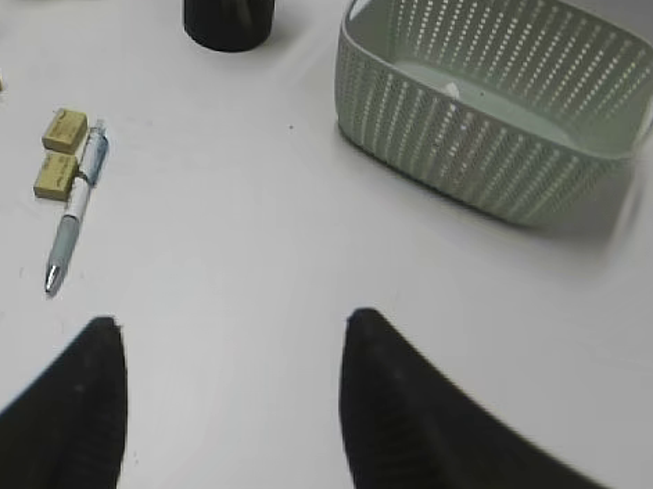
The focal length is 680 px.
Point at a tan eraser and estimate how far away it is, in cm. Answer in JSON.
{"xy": [67, 130], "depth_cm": 48.0}
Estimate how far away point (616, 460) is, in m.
0.383
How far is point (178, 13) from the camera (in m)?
0.590
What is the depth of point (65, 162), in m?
0.463
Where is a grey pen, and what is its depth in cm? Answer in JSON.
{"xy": [97, 144], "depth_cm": 48.3}
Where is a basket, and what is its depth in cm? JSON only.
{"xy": [563, 93], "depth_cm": 52.8}
